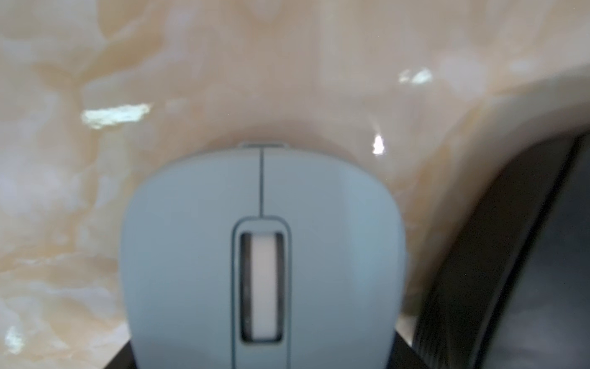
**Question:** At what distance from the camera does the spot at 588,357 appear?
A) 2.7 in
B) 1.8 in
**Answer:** A) 2.7 in

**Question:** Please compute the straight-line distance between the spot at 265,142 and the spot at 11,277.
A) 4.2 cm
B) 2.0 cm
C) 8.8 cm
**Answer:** C) 8.8 cm

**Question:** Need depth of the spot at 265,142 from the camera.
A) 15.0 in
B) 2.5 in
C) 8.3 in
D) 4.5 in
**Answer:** B) 2.5 in

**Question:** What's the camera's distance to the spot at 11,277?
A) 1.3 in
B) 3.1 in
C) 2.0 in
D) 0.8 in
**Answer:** B) 3.1 in

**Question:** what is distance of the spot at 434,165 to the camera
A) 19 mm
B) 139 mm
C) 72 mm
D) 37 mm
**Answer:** C) 72 mm

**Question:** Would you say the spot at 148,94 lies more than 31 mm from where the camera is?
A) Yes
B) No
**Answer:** A) Yes

